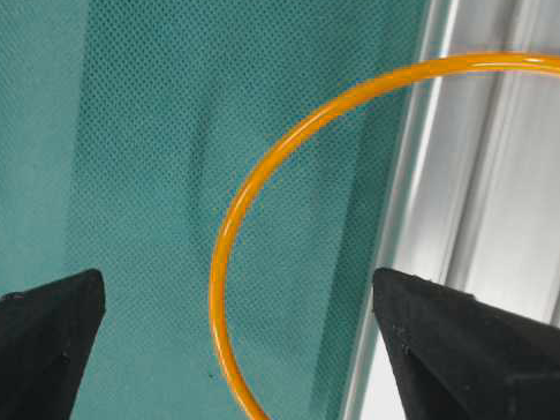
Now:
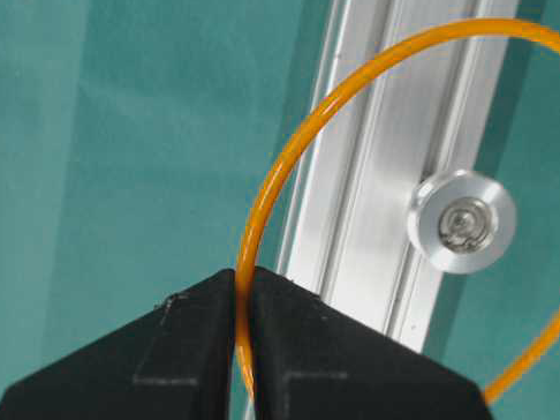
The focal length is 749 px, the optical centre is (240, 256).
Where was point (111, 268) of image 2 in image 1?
[174, 54]
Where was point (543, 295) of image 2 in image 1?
out of view
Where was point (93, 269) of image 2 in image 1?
[149, 56]
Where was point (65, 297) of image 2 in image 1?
[108, 101]
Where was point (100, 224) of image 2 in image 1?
out of view
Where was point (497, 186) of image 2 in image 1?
out of view
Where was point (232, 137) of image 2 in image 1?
out of view
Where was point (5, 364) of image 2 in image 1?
[26, 205]
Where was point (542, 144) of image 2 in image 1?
out of view
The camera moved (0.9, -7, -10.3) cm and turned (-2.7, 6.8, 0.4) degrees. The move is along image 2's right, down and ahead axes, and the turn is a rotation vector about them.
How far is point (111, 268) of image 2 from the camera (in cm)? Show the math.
Match in image 1: (174, 54)
Lens distortion: small
Corrected for the turn = (174, 54) rotated by (2.7, -6.8, -0.4) degrees = (80, 12)
Shift in y = 12 − 268 = -256 px
Pixels from centre = 12 − 256 = -244 px
Depth = (focal length × move down − pixels from centre × move ahead) ÷ shift = (749 × (-7) − (-244) × (-10.3)) ÷ (-256) = (-5243 − 2513.2) ÷ (-256) = -7756.2 ÷ (-256) = 30.3 cm
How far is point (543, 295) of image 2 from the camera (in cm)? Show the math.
Match in image 1: out of view, so can't triangulate
Depth by eye ≈ 32.1 cm
